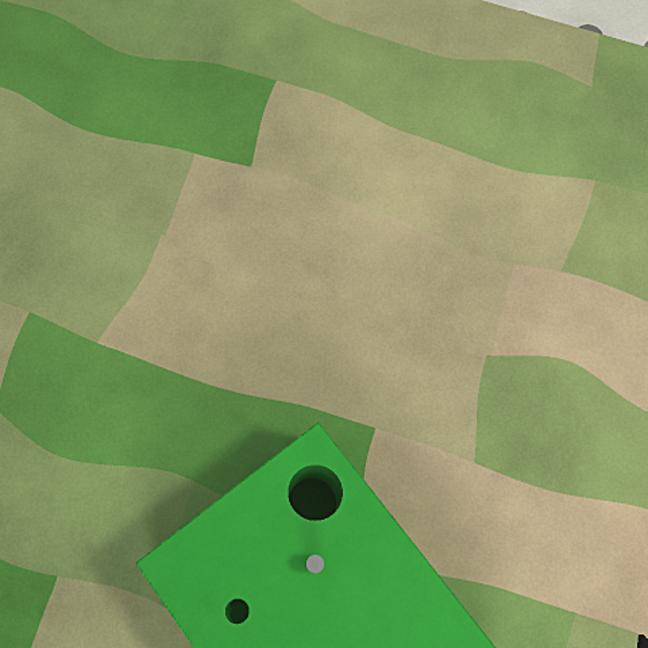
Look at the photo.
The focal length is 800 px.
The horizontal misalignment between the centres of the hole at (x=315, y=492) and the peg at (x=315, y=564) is 0.021m.
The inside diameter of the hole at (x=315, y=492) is 0.017m.
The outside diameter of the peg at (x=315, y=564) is 0.005m.
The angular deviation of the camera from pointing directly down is 17 degrees.
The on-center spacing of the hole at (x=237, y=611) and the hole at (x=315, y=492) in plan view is 0.041m.
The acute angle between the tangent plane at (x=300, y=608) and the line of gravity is 90 degrees.
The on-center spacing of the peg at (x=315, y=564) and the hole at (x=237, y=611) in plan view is 0.026m.
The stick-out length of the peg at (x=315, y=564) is 0.009m.
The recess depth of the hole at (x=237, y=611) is 0.011m.
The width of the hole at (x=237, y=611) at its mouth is 0.007m.
